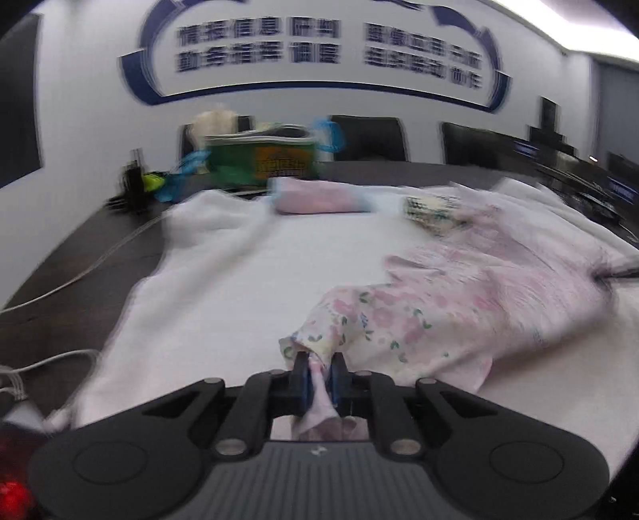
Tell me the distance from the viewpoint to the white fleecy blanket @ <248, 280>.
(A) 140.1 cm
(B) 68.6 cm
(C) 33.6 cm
C
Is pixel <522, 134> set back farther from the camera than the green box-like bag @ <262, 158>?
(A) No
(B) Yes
B
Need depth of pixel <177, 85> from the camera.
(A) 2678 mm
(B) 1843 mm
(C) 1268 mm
B
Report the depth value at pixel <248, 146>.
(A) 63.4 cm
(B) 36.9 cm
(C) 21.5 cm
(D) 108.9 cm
A
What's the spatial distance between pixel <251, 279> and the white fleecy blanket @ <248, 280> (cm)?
0.4 cm
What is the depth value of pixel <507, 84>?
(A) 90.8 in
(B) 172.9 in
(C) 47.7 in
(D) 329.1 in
A
